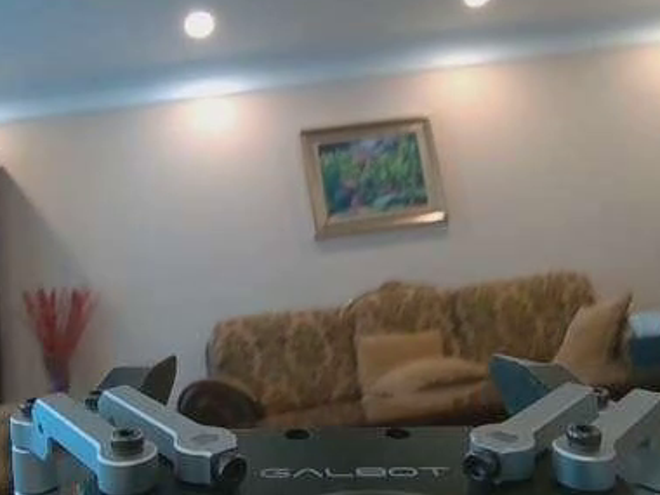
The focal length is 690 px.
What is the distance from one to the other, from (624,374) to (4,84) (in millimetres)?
3709

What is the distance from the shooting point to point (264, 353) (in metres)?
3.542

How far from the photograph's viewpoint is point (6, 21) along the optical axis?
3334 mm

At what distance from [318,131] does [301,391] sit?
156.3 centimetres

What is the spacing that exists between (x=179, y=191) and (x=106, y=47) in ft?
3.015

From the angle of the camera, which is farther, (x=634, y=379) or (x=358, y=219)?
(x=358, y=219)

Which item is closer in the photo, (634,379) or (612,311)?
(634,379)

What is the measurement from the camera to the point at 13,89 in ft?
13.160

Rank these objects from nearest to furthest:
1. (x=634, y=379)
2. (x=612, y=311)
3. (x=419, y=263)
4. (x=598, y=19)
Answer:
(x=634, y=379) < (x=612, y=311) < (x=419, y=263) < (x=598, y=19)

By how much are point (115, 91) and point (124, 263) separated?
1065mm

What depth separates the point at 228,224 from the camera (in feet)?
13.042

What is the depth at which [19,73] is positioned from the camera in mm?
3880

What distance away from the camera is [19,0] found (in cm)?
318.7

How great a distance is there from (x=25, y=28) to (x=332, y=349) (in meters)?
2.317

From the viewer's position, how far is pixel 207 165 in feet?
13.224

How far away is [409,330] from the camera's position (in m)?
3.631

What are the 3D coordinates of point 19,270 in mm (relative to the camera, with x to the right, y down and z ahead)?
(-1766, 128, 3823)

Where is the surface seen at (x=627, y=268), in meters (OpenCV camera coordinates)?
(1.754, 0.118, 4.127)

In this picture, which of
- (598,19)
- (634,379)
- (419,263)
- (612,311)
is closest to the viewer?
(634,379)

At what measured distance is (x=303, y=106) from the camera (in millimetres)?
4155

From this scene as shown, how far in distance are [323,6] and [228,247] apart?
57.68 inches

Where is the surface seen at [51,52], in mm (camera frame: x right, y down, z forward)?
(-1567, -1095, 3720)
